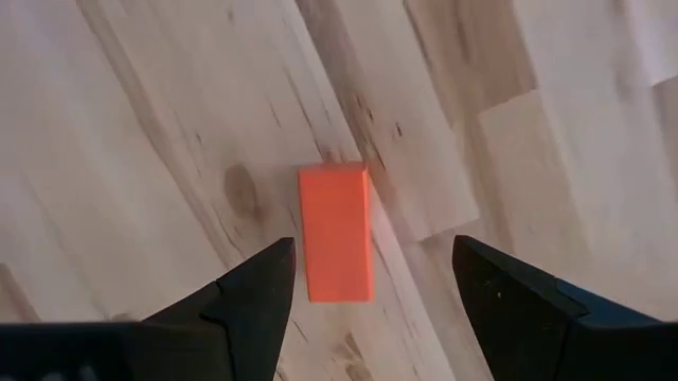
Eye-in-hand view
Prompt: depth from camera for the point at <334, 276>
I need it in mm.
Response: 155mm

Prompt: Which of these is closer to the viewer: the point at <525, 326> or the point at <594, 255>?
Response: the point at <525, 326>

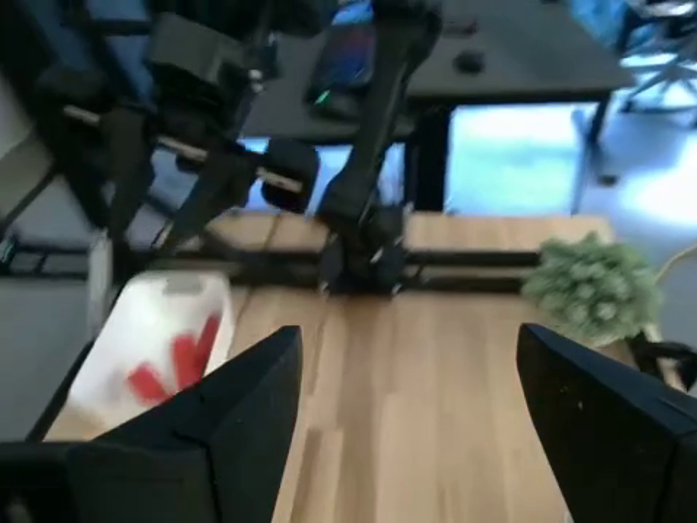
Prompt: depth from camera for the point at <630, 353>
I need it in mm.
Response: 586mm

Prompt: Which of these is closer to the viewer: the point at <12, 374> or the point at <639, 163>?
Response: the point at <12, 374>

